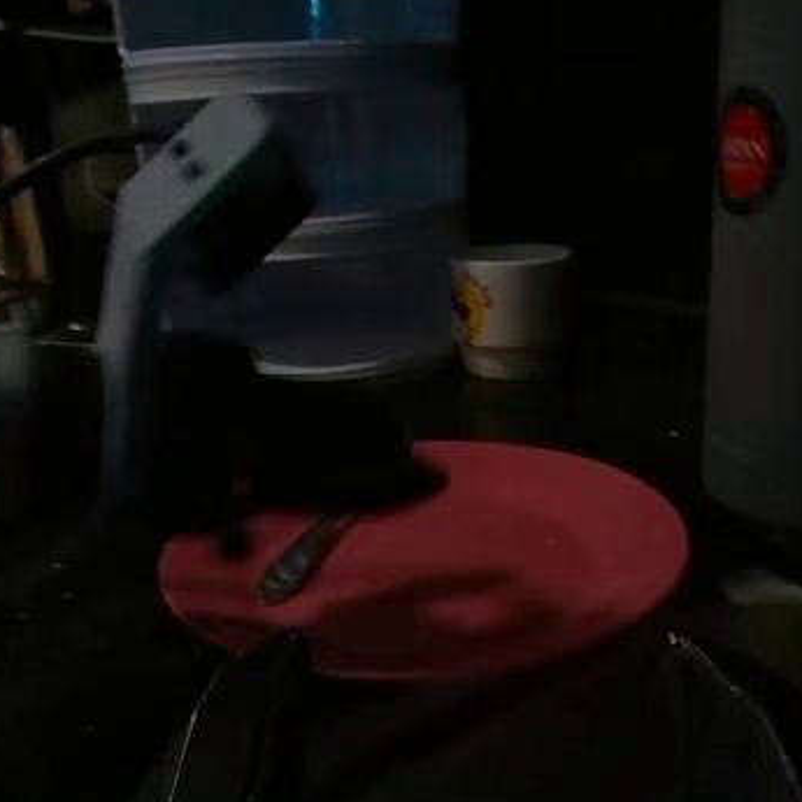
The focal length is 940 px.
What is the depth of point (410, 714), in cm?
34.5
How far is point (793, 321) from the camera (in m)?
0.376
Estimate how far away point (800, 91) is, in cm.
34.0
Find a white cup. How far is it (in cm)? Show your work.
Pixel: (514, 308)
Edges: (456, 312), (563, 312)
Size in pixels = 563 - 456 = 107 px
True size ≈ 7.2 cm
Distance from the camera = focal length · true size / size in pixels = 940 · 7.2 / 107 = 63.3 cm
